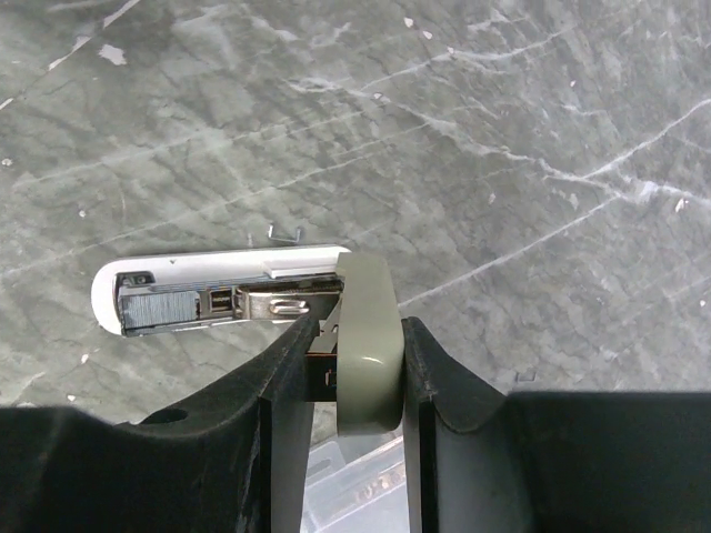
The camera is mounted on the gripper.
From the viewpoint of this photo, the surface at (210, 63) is 19.2 centimetres away.
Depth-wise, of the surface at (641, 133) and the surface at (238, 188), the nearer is the surface at (238, 188).
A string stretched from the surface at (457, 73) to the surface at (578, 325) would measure 16.4 centimetres.
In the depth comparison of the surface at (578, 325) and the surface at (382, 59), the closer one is the surface at (382, 59).
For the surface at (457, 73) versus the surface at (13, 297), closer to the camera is the surface at (13, 297).
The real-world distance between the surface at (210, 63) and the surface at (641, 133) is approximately 23.6 centimetres.
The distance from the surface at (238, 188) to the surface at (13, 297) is 9.3 centimetres.
